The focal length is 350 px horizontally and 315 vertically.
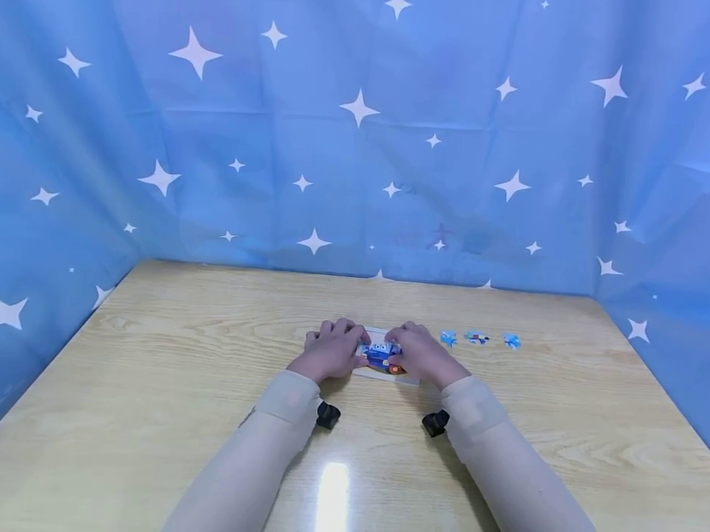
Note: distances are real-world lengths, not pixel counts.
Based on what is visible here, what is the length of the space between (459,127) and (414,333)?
368mm

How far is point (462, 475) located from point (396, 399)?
13.4cm

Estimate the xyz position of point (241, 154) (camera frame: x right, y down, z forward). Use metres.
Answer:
(-0.184, -0.202, 0.573)

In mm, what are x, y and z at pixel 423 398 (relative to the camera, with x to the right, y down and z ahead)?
(107, 227, 536)

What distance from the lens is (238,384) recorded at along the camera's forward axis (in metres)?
0.526

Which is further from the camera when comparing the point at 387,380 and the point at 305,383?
the point at 387,380

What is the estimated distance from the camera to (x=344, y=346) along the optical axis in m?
0.529

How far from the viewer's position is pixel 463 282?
0.758 metres

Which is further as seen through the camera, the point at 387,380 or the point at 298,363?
the point at 387,380

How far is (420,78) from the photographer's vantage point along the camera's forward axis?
50.6cm

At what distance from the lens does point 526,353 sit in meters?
0.628

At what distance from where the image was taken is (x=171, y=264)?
720mm

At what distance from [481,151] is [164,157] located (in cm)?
50.4

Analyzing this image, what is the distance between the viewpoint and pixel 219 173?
58.9cm

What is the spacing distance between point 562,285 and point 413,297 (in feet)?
1.091

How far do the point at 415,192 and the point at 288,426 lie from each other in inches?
18.39

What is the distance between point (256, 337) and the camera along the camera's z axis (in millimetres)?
602

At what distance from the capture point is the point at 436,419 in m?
0.454

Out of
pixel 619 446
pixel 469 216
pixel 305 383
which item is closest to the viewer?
pixel 305 383

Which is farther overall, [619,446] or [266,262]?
[266,262]

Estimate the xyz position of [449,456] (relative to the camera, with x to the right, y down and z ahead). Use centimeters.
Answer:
(12.8, 28.6, 46.7)

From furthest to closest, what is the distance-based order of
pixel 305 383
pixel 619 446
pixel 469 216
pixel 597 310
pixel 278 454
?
pixel 597 310, pixel 469 216, pixel 619 446, pixel 305 383, pixel 278 454

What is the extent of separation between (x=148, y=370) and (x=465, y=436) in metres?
0.452
